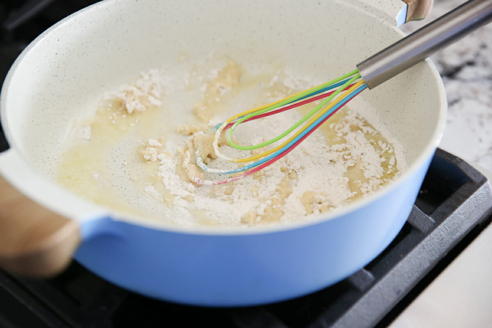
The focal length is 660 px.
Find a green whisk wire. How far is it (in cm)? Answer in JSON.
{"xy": [288, 101], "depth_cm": 40.1}
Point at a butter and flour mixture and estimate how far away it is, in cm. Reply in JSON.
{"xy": [172, 135], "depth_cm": 43.0}
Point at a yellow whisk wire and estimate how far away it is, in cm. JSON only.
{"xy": [303, 127], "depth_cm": 39.8}
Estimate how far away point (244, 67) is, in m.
0.472
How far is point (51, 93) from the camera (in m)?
0.409
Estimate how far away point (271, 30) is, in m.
0.453
